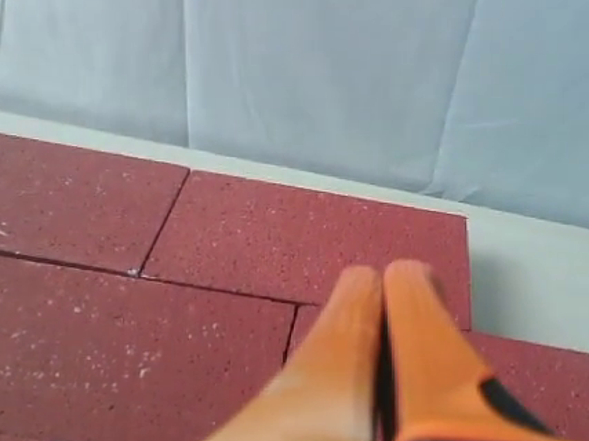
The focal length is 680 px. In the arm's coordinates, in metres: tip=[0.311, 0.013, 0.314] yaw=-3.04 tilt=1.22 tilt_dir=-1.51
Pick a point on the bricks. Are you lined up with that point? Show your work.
Bricks: pixel (88, 330)
Going straight down, the gripper lands: below the picture
Gap right in the picture ≈ -0.149 m
Gap up in the picture ≈ 0.181 m
Picture right, in the arm's axes = (cos(yaw), sin(yaw)) = (cos(-3.04), sin(-3.04)) = (-0.995, -0.101)
Picture up, in the arm's axes = (-sin(yaw), cos(yaw)) = (0.101, -0.995)
Move = gap right × picture right + gap up × picture up = -0.149 × (-0.995, -0.101) + 0.181 × (0.101, -0.995) = (0.167, -0.165) m
Target = tip + move = (0.311, 0.013) + (0.167, -0.165) = (0.478, -0.152) m
Length of the move = √(0.167² + (-0.165)²) = 0.235 m
Lined up (within 0.02 m)? 0.235 ≥ 0.02, so no
